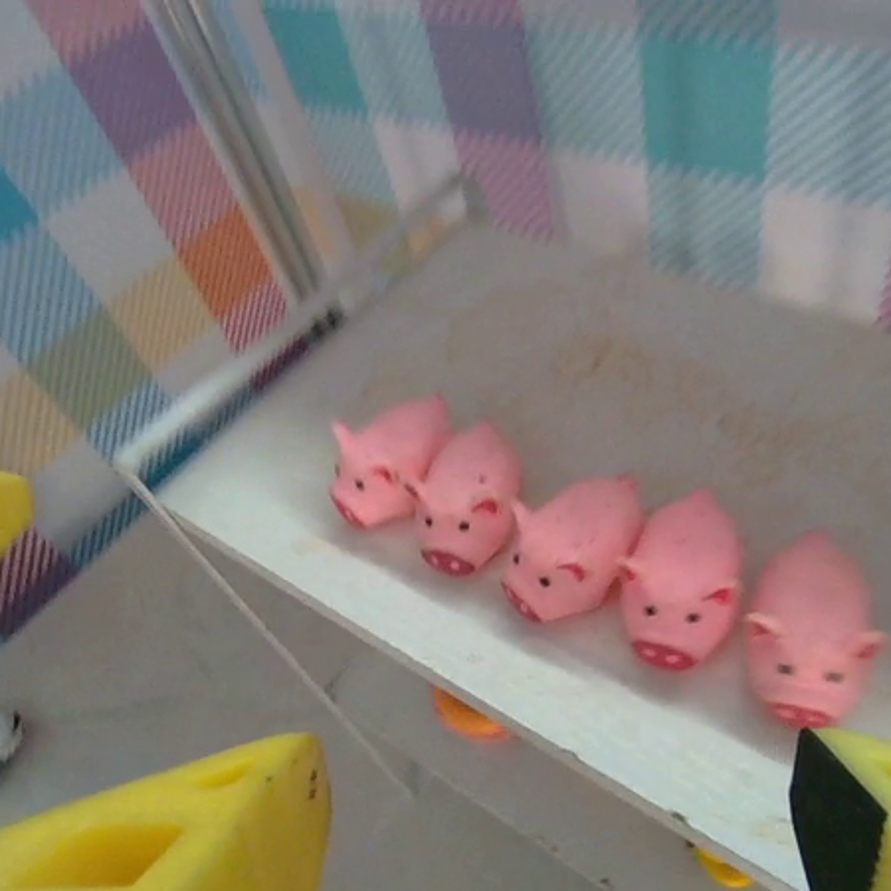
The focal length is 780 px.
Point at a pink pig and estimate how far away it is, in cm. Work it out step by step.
Location: (814, 642)
Edge pixels: (758, 578), (861, 688)
Span in pixels = √((861 - 758)² + (688 - 578)²) = 151 px
Actual span ≈ 3.7 cm
Distance = focal length · actual span / span in pixels = 780 · 3.7 / 151 = 19.1 cm
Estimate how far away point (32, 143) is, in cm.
60.9
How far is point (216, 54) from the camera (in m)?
0.686
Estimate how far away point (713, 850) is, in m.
0.193
